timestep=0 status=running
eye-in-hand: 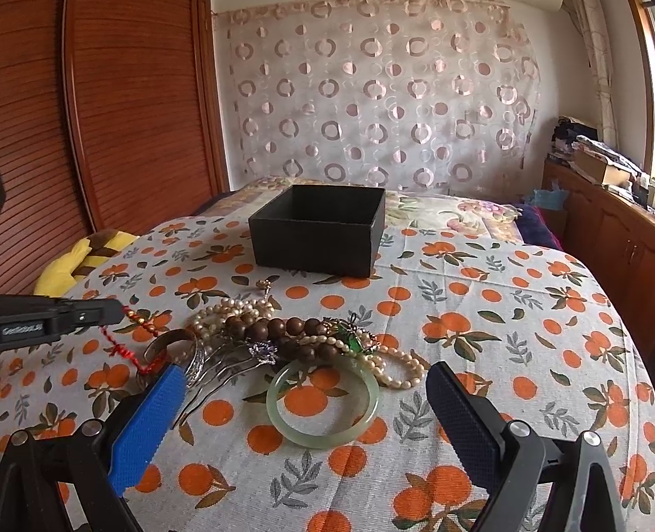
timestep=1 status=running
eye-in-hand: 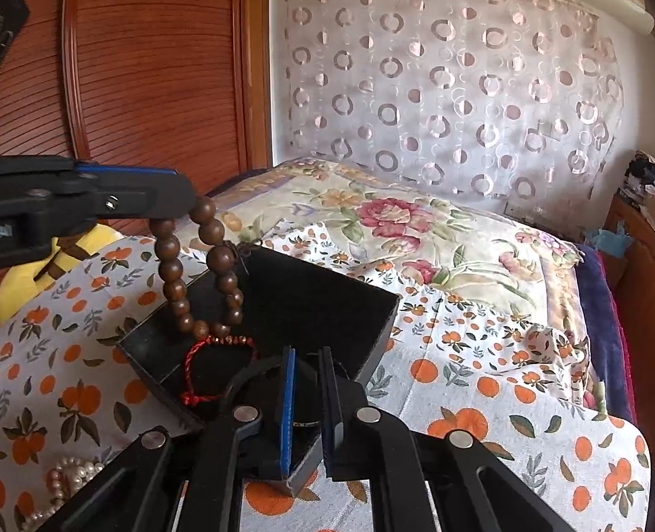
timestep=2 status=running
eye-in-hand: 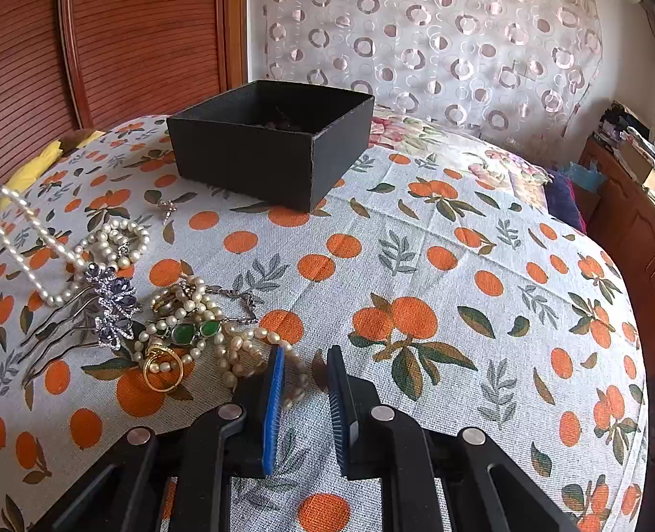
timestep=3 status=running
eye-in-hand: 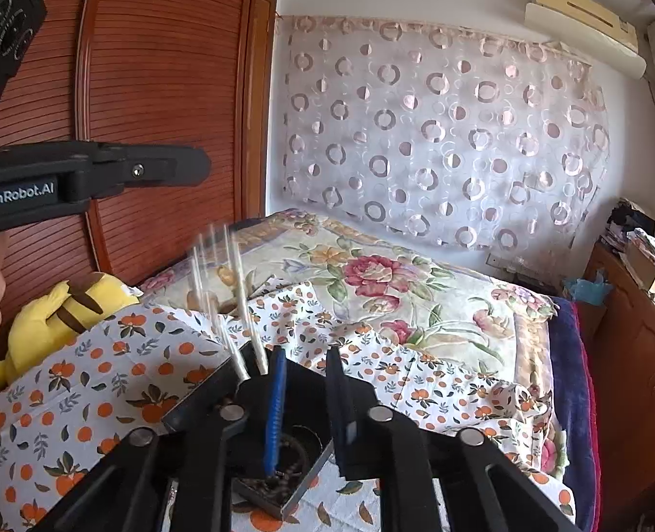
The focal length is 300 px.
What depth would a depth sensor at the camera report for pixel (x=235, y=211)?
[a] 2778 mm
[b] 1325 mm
b
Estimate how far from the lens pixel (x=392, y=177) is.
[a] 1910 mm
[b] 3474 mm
a
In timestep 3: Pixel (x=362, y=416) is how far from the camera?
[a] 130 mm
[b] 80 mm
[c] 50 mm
b
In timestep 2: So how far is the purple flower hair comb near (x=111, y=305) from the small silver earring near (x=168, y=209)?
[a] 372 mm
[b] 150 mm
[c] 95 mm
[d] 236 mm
c
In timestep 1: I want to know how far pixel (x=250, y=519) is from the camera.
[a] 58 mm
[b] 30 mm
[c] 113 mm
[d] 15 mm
c
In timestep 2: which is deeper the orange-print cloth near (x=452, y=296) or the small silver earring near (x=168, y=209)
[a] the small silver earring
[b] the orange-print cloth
a
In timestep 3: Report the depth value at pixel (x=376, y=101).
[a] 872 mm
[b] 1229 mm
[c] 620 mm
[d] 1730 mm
d
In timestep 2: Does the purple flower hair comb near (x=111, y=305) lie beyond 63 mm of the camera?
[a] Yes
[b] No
a
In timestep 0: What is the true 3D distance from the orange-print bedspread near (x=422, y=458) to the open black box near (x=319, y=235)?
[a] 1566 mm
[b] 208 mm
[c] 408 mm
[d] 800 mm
b
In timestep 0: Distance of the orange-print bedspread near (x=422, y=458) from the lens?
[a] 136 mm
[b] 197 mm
a
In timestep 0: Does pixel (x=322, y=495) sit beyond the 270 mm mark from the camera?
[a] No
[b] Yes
a
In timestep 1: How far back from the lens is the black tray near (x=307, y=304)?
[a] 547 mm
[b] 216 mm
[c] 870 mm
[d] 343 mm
b
